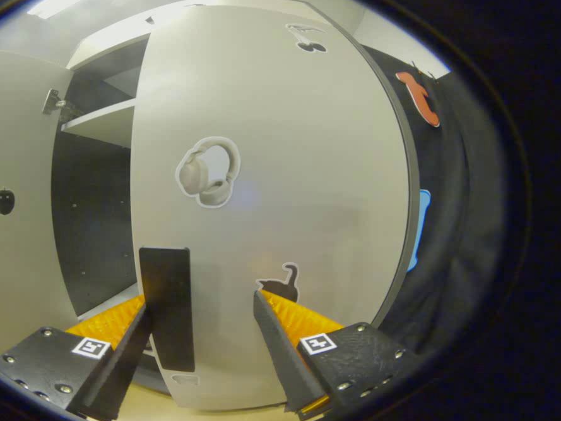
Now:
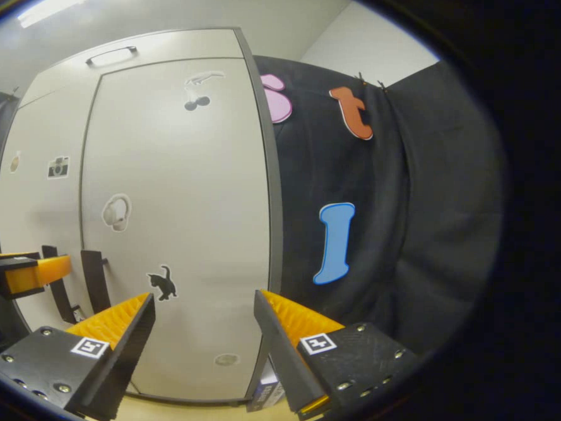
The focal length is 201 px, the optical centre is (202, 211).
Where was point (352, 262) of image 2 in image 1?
[421, 254]
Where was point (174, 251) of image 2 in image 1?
[306, 240]
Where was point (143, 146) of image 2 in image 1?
[252, 84]
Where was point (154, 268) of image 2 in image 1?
[271, 265]
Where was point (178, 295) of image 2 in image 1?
hidden
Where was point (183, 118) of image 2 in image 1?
[300, 59]
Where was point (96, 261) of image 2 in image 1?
[177, 256]
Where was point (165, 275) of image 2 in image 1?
[284, 277]
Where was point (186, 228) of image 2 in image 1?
[327, 204]
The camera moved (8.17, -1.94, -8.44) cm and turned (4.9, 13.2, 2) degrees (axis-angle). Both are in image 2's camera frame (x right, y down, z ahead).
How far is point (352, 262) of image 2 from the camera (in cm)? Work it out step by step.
In image 1: (421, 254)
Lens distortion: too large to triangulate
Depth: about 51.8 cm
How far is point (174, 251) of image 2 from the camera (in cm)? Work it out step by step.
In image 1: (306, 240)
Lens distortion: too large to triangulate
Depth: about 23.8 cm
